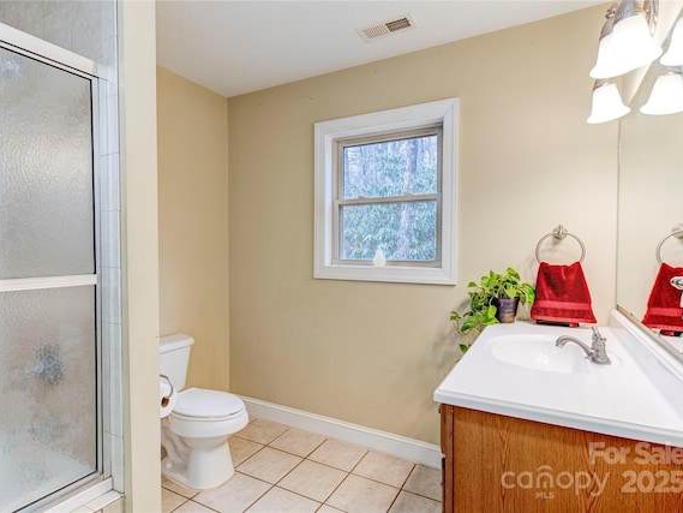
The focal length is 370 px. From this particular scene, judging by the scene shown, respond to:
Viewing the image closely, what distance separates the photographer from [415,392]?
219 centimetres

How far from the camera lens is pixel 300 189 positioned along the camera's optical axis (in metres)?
2.51

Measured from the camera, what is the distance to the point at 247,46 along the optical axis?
2.05 m

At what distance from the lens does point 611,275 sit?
1.76 meters

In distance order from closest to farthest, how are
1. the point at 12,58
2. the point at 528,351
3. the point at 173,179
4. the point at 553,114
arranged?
the point at 12,58 → the point at 528,351 → the point at 553,114 → the point at 173,179

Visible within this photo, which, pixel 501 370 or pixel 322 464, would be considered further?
pixel 322 464

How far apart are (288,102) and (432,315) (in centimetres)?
169

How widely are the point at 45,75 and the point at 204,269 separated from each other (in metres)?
1.67

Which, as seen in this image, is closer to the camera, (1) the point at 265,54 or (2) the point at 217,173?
(1) the point at 265,54

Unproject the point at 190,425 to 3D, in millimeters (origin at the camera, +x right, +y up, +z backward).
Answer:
(-751, -838, -1810)

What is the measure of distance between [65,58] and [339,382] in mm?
2109

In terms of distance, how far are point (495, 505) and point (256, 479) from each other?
4.71 feet

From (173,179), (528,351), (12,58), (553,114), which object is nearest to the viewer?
(12,58)

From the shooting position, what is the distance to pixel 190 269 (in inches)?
97.1

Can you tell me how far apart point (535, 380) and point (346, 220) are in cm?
163

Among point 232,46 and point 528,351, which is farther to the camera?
point 232,46

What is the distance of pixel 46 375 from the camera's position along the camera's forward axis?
3.46ft

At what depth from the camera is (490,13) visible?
1.82 m

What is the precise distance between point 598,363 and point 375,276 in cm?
123

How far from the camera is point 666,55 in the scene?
121 cm

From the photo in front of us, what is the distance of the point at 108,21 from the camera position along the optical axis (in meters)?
1.10

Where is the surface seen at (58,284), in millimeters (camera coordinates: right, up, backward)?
(-836, -81, -1063)

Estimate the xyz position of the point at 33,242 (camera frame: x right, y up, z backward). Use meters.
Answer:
(-0.89, 0.04, -1.04)
